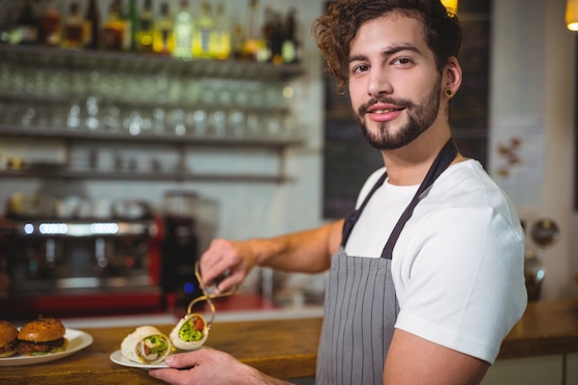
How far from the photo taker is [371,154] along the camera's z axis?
3.99 meters

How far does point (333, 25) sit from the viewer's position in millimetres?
1653

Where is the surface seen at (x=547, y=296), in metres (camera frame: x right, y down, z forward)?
(1.60, 0.64, 3.78)

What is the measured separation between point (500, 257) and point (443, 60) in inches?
21.1

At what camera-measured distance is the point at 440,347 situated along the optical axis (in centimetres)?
113

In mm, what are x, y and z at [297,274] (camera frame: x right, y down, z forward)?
(53, 531, 3910)

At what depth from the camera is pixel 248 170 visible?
412 cm

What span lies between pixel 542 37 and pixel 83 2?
285 centimetres

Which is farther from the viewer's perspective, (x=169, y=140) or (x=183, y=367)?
(x=169, y=140)

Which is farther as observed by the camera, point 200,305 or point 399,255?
point 200,305

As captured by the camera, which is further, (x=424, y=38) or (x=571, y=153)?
(x=571, y=153)

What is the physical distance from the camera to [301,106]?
408 cm

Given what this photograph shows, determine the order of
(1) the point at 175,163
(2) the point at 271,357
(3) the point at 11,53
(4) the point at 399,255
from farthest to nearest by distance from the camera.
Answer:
(1) the point at 175,163 → (3) the point at 11,53 → (2) the point at 271,357 → (4) the point at 399,255

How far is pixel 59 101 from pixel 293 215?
5.42ft

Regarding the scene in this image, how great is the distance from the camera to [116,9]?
3653 millimetres

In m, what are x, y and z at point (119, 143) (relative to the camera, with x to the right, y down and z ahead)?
(-1.09, -0.31, 3.86)

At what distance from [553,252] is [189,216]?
7.40 ft

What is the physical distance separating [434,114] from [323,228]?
77 centimetres

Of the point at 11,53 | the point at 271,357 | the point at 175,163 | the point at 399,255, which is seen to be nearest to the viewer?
the point at 399,255

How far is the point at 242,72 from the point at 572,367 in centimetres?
269

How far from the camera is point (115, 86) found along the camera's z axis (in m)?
3.77

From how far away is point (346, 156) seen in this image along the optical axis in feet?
13.2

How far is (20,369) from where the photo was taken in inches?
54.6
